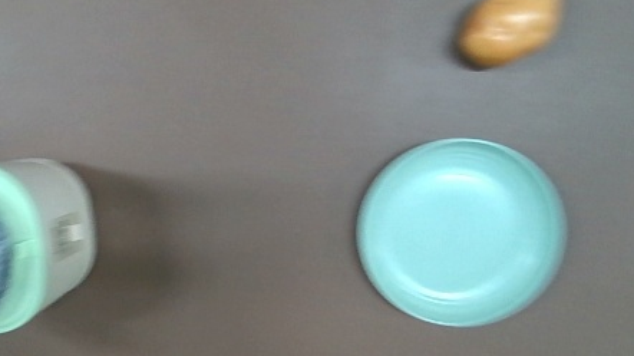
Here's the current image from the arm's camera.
### the depth at the plate? No need to be exact.
About 0.58 m from the camera.

### need width of the plate
No need to be exact.
About 0.21 m across.

